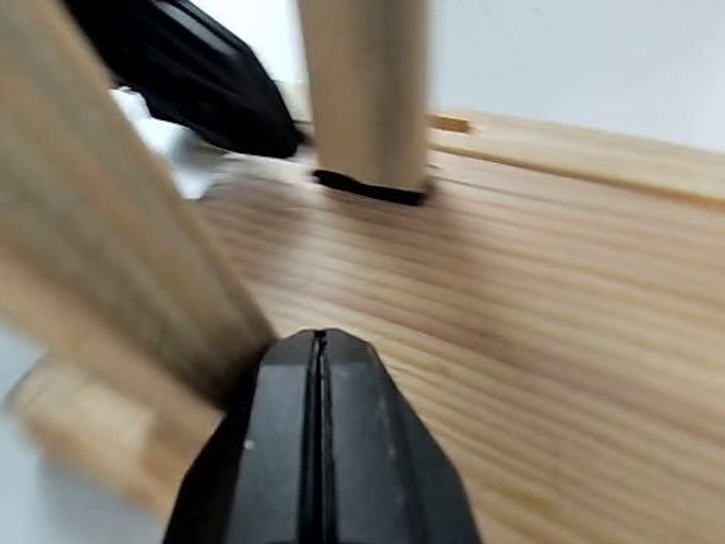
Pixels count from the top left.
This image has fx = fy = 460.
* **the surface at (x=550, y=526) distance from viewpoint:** 93mm.
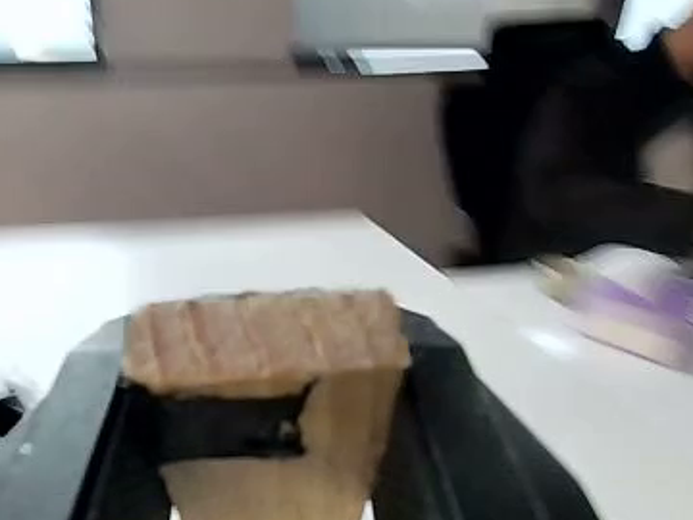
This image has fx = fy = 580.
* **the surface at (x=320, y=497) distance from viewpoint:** 84mm.
